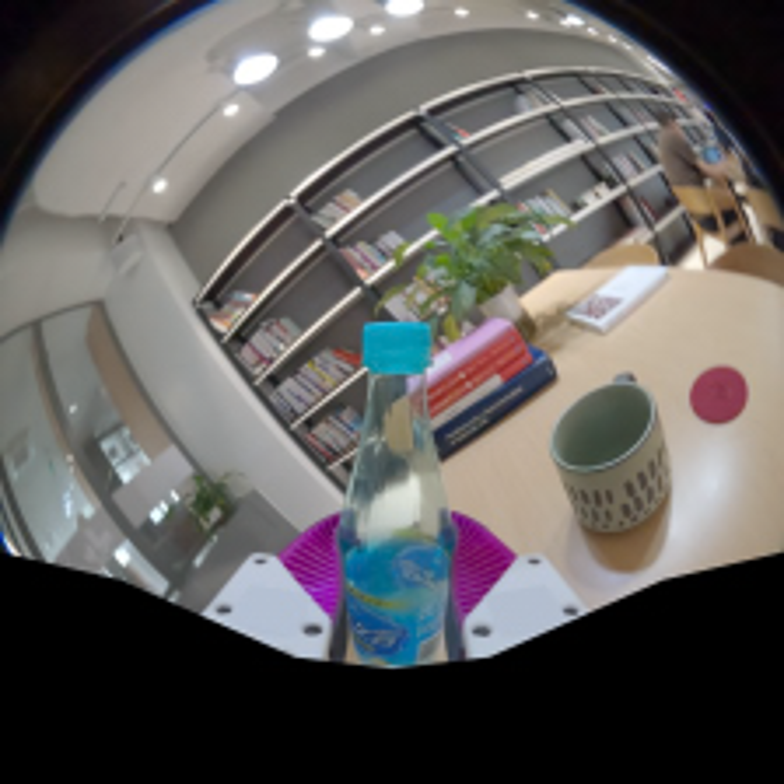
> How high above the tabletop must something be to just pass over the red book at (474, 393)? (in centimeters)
7.6
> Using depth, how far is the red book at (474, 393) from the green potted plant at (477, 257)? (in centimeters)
27.8
